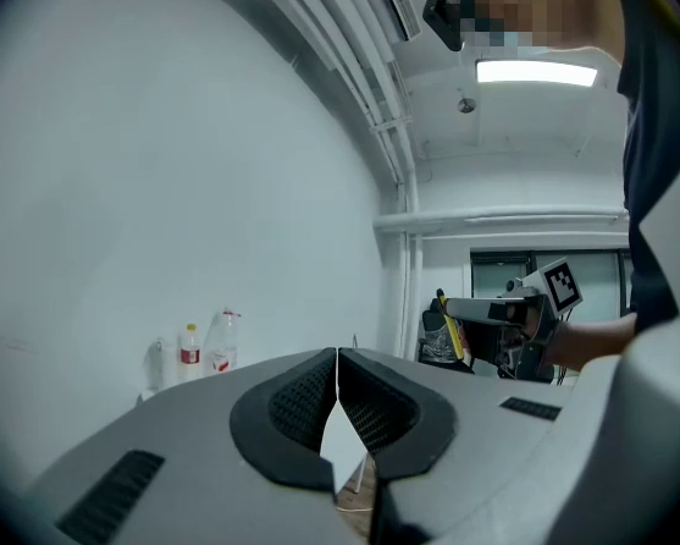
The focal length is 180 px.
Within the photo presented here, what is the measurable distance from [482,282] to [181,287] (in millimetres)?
3081

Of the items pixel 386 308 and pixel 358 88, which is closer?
pixel 358 88

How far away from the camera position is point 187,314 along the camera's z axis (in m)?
0.545

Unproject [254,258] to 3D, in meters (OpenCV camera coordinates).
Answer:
(-0.398, -0.062, 0.808)

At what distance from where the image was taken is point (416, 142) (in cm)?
208.6

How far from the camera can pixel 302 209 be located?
109.3cm

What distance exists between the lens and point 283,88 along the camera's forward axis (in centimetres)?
84.2

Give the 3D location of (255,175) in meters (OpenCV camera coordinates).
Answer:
(-0.412, -0.470, 0.778)

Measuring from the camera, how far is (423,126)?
202.7cm

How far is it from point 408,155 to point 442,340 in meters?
2.265

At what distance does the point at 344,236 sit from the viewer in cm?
159.9

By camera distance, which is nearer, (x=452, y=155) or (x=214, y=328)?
(x=214, y=328)

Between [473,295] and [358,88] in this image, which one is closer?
[358,88]

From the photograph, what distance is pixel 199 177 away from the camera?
1.790 ft

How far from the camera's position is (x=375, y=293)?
2332 millimetres

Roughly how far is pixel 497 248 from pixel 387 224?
5.155 feet

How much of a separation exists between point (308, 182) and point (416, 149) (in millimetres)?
2099

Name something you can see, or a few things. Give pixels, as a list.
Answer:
- knife (454, 336)
